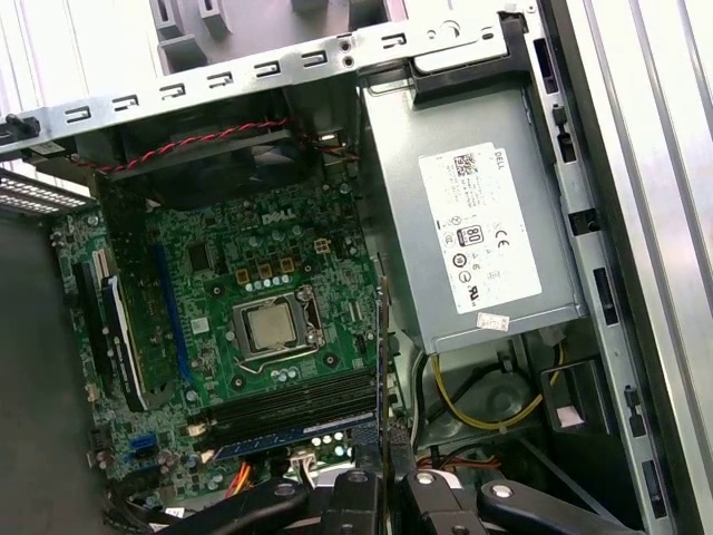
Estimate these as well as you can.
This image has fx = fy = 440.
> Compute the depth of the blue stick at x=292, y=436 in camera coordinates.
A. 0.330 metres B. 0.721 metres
A.
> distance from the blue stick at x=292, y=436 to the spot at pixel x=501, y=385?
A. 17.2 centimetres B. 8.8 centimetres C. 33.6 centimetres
A.
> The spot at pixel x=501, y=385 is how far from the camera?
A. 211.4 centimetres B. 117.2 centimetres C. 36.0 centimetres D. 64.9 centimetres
C.
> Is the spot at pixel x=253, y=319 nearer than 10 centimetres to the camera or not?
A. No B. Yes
A.
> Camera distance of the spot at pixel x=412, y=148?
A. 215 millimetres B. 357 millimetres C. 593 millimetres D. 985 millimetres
A.
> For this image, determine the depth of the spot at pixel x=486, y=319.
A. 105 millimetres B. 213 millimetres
B.
